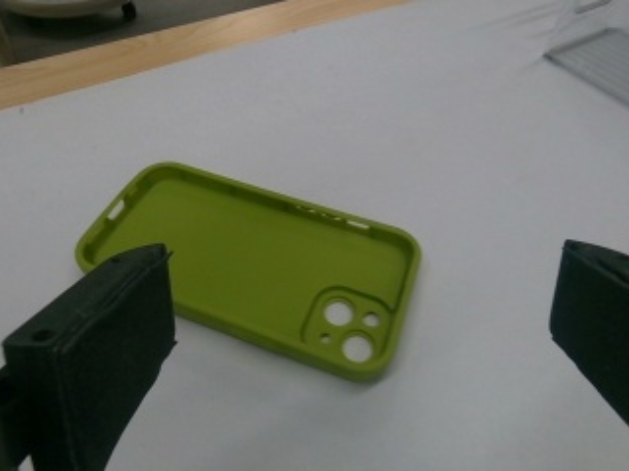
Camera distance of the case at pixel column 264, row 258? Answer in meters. about 0.208 m
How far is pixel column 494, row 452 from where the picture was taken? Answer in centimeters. about 15.7 cm
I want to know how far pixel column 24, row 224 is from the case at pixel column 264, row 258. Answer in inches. about 5.0 in
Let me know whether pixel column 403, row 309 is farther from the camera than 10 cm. yes
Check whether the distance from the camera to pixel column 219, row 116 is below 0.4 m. yes
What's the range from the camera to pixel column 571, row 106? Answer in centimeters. about 29.4 cm
